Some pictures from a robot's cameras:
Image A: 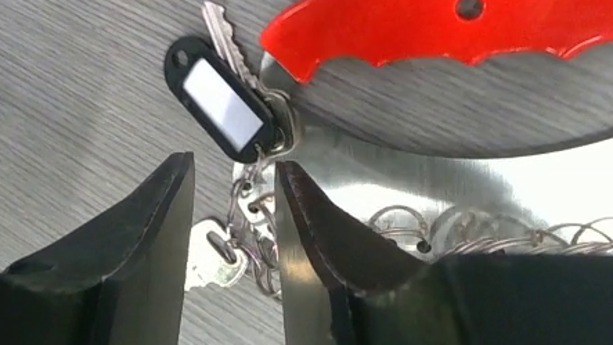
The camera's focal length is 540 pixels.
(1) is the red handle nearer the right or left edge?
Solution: right
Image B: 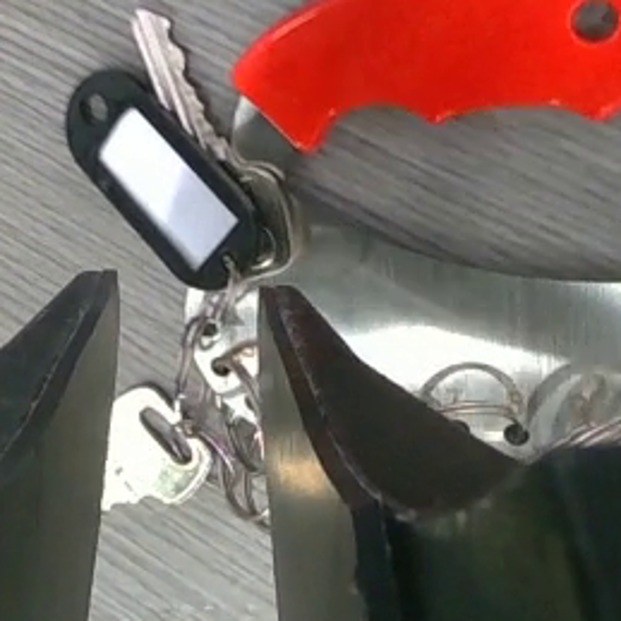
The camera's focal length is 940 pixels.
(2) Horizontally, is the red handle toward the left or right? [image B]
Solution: right
